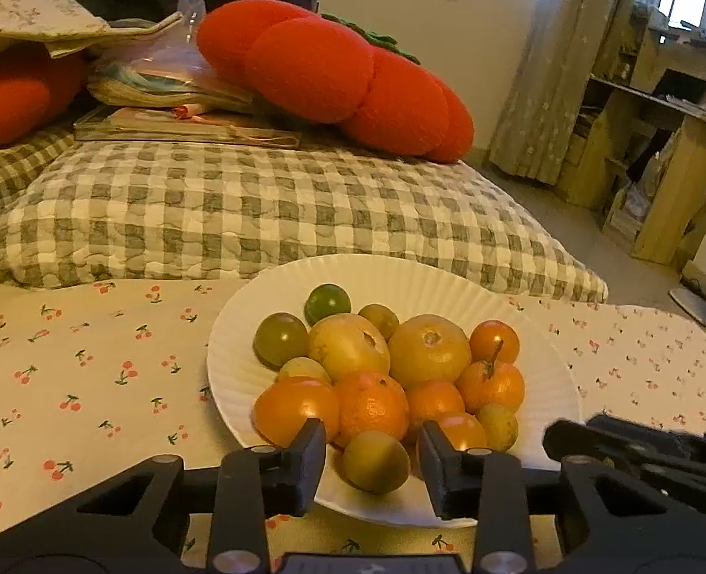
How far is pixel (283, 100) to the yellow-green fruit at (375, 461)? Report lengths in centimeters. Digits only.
36.4
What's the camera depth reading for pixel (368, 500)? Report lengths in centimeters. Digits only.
17.0
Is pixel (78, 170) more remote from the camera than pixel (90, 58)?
no
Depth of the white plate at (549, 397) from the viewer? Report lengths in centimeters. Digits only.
24.0
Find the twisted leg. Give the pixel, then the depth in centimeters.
can't see any twisted leg
